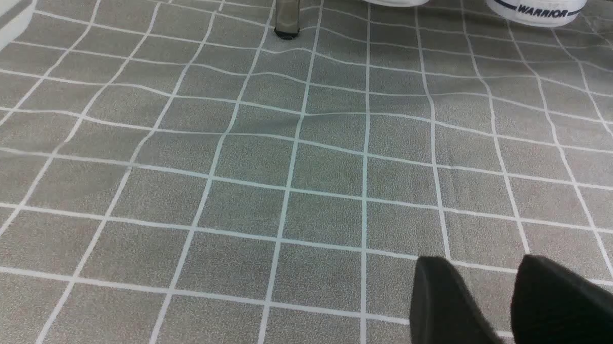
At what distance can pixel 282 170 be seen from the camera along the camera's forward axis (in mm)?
292

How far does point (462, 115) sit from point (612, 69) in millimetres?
186

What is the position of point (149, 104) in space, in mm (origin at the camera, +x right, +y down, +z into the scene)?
(-112, -48, 328)

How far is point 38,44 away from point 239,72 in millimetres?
161

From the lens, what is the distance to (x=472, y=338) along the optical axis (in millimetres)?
84

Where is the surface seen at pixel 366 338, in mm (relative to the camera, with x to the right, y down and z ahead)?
(28, 80, 218)

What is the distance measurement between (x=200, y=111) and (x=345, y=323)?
18.3cm

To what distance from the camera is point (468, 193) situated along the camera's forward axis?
0.293 metres

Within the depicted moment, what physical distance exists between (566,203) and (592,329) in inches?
9.29

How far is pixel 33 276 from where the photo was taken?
226mm

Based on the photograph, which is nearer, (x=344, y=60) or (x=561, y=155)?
(x=561, y=155)

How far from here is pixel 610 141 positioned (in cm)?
34.6

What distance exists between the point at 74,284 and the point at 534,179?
28.4 cm

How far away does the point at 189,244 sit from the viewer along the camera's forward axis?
0.247 m

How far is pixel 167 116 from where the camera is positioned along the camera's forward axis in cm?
32.1

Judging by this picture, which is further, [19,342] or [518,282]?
[19,342]

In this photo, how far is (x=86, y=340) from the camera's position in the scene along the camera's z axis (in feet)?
0.675

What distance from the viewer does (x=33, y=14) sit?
15.62 inches

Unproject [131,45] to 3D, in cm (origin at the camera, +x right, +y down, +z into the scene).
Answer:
(-14.3, -10.4, 37.9)

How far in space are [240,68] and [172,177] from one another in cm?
12.8

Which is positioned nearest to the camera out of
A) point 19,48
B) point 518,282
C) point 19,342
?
point 518,282

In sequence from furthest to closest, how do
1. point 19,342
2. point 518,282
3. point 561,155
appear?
point 561,155, point 19,342, point 518,282
